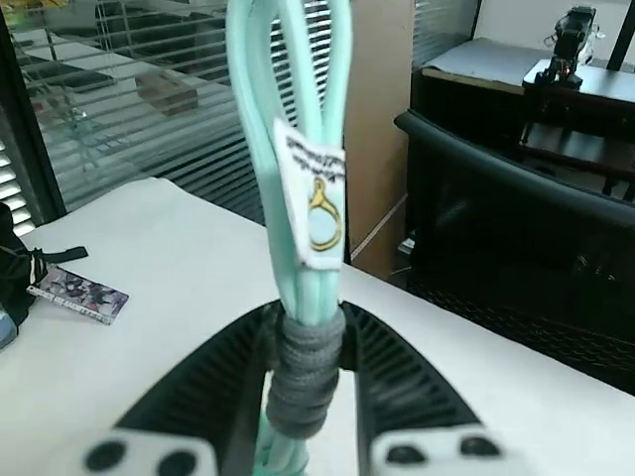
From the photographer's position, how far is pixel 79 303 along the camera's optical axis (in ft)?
1.728

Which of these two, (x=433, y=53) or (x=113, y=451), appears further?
(x=433, y=53)

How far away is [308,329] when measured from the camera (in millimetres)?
118

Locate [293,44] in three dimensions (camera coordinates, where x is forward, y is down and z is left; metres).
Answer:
(0.108, -0.047, 0.008)

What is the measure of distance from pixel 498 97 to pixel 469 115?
10.3 cm

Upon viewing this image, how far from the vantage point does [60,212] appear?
2.262ft

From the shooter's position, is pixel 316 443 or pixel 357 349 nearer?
pixel 357 349

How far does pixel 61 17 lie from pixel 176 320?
0.446 metres

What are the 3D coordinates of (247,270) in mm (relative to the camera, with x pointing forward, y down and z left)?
(615, 44, 109)

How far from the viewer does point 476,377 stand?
0.495m

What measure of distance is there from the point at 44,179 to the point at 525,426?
0.698 meters

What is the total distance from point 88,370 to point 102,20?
0.499 m

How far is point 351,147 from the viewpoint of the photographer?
116.2 cm

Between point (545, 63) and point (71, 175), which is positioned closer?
point (71, 175)

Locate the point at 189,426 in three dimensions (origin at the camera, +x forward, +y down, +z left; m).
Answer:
(0.083, 0.035, 0.025)

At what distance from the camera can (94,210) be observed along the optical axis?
0.708 m

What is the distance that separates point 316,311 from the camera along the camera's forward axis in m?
0.117

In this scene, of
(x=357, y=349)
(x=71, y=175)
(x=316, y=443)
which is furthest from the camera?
(x=71, y=175)

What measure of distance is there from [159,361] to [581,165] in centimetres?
115.1

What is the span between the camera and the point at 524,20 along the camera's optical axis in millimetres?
1632

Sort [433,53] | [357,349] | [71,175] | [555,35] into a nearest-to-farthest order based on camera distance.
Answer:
1. [357,349]
2. [71,175]
3. [555,35]
4. [433,53]

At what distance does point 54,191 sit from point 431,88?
3.867ft

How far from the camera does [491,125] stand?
4.775 ft
